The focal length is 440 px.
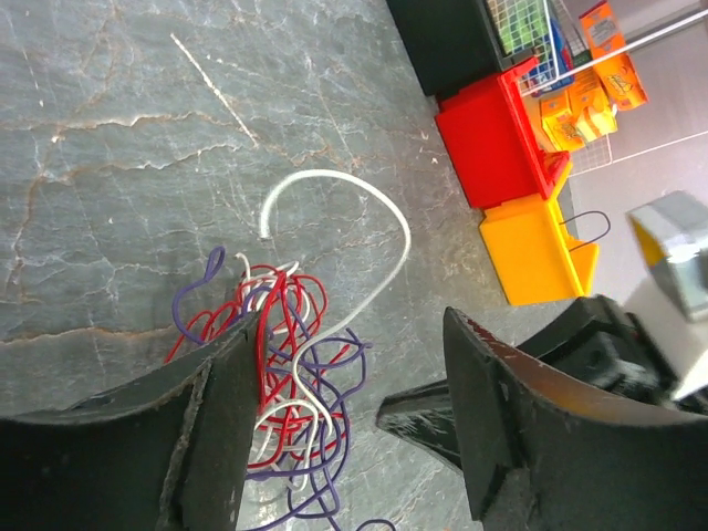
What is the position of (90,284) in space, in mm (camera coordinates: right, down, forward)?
(-108, 7, 171)

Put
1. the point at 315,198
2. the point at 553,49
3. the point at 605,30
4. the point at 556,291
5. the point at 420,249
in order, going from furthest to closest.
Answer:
the point at 605,30 → the point at 553,49 → the point at 556,291 → the point at 420,249 → the point at 315,198

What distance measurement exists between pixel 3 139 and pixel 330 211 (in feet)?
0.559

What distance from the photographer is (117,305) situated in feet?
0.582

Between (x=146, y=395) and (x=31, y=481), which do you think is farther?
(x=146, y=395)

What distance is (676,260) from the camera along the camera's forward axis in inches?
6.17

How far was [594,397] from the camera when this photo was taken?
76 millimetres

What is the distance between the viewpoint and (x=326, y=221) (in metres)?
0.282

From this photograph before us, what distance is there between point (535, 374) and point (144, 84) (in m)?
0.210

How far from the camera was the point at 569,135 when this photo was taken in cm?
70.0

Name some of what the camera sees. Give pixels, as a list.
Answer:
- white strand (385, 199)

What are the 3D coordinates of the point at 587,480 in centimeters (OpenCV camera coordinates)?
(3.1, 2.9, 5.8)

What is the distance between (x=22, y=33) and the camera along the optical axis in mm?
169

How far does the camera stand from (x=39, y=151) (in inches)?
6.54

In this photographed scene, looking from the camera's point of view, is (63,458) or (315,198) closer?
(63,458)

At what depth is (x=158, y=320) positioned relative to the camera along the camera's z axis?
0.620ft

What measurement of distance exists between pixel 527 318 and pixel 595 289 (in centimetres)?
34.1

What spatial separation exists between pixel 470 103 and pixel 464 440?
34.9 cm
